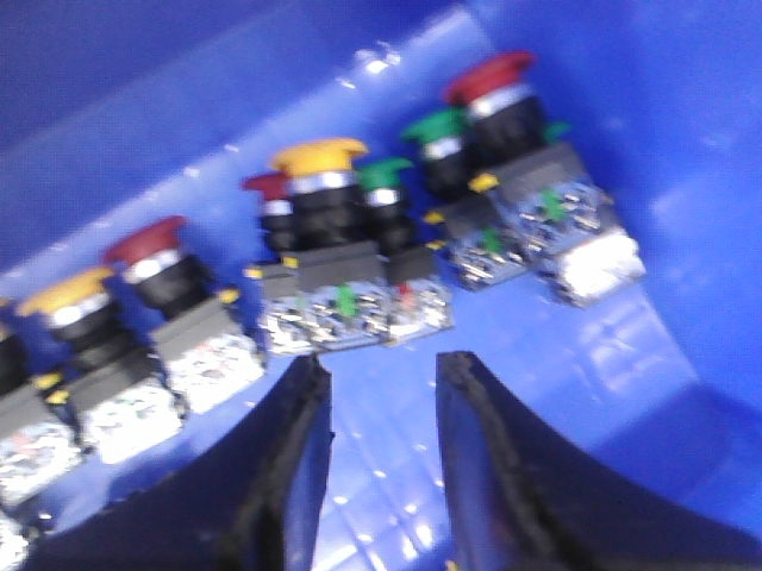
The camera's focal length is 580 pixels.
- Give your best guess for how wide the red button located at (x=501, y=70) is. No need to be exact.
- 0.01 m
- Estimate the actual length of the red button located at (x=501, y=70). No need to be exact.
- 0.04 m
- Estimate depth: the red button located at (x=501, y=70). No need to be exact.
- 0.22 m
